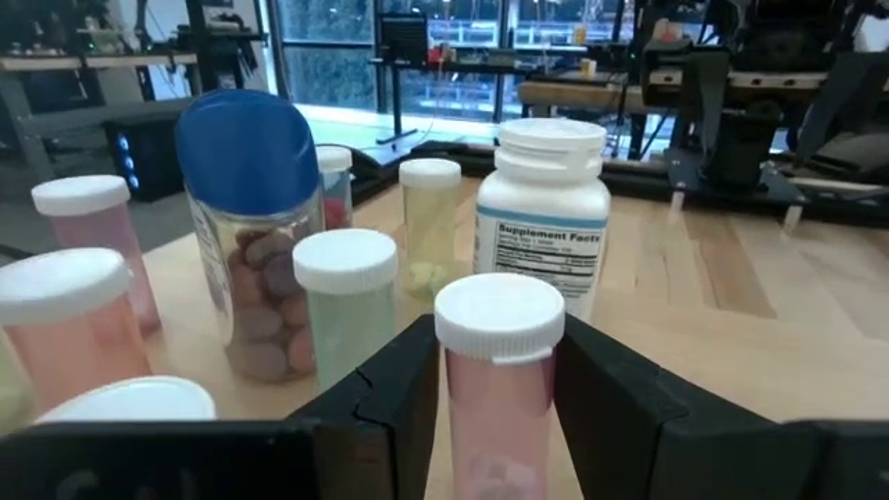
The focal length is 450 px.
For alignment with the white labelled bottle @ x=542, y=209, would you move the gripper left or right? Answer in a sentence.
With the gripper as reference, the white labelled bottle @ x=542, y=209 sits to the right.

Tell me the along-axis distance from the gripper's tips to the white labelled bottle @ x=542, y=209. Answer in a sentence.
Only counting the approach direction, the white labelled bottle @ x=542, y=209 is forward of the fingertip plane by 0.058 m.

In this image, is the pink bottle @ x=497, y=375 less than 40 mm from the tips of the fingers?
yes

